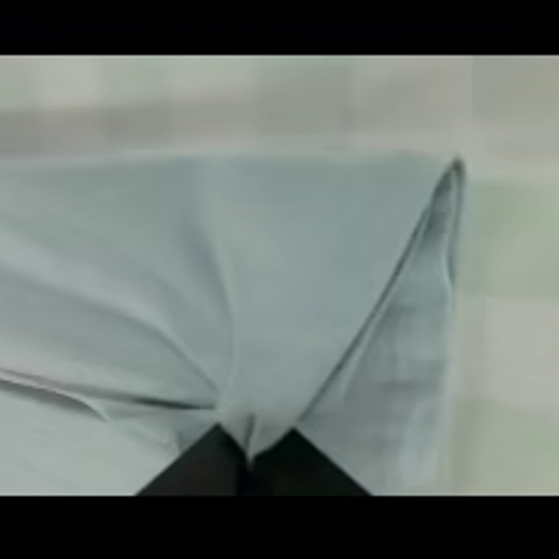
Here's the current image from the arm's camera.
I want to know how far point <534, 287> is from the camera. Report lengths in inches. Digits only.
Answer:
8
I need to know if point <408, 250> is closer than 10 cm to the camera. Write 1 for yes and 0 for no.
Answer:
0
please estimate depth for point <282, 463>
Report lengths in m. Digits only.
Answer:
0.15
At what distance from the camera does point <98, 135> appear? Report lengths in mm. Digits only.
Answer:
285
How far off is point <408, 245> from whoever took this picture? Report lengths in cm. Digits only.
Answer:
23
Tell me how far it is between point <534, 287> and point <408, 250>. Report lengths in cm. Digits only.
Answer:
4
